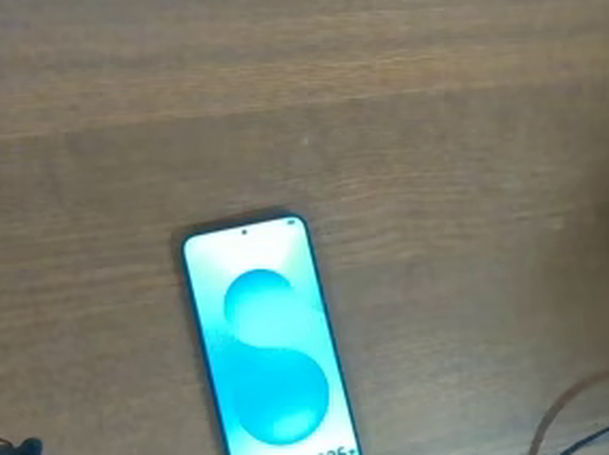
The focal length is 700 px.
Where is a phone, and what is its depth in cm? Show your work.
Position in the image: (283, 406)
Edges: (211, 372), (333, 343)
Apparent size = √((333 - 211)² + (372 - 343)²) = 125 px
Actual size ≈ 7.3 cm
Depth = focal length · actual size / apparent size = 700 · 7.3 / 125 = 40.9 cm
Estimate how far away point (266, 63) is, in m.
0.441
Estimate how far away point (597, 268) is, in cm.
49.0
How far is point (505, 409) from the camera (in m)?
0.453
